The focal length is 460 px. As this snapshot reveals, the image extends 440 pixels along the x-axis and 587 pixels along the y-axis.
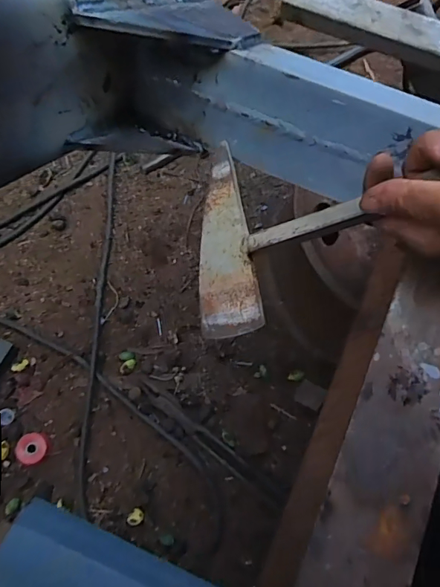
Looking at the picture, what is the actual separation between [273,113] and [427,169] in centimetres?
20.1

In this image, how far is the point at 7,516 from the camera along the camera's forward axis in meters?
0.887

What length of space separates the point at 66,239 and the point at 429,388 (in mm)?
854

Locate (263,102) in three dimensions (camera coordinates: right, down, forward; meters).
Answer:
(0.041, -0.180, 0.438)

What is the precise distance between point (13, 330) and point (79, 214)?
0.993ft

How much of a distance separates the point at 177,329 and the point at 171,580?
68.6cm

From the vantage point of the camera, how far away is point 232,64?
42.9 centimetres

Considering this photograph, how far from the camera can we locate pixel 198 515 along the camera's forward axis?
0.883 meters

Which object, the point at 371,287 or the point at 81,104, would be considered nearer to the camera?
the point at 81,104

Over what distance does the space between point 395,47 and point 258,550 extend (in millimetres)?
844

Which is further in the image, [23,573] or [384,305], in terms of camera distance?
[384,305]

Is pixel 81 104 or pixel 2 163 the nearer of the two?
pixel 2 163

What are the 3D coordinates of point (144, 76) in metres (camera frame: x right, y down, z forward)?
(-0.074, -0.214, 0.458)

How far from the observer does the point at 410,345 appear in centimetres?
50.2

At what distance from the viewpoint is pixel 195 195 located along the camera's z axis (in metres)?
1.100

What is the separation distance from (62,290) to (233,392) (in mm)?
442

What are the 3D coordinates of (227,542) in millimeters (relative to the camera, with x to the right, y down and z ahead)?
(14, 461, 862)

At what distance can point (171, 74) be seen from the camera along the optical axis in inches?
17.71

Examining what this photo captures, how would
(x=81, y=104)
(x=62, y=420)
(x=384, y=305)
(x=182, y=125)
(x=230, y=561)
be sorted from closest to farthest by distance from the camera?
(x=81, y=104) < (x=182, y=125) < (x=384, y=305) < (x=230, y=561) < (x=62, y=420)

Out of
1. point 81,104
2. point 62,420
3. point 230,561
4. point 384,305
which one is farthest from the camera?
point 62,420

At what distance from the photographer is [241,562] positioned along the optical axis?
2.752 ft

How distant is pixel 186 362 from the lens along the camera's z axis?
972 millimetres

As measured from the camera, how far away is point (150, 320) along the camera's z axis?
1.006 meters
